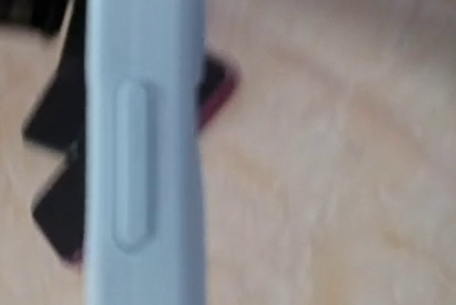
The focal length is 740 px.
Q: please estimate depth for the light blue case
Answer in a sentence.
A: The light blue case sits 0.075 metres from the camera.
Q: How long would the long side button be if I held it up to a ruler? Answer in a sentence.
A: Along its longest axis, the long side button measures 0.017 metres.
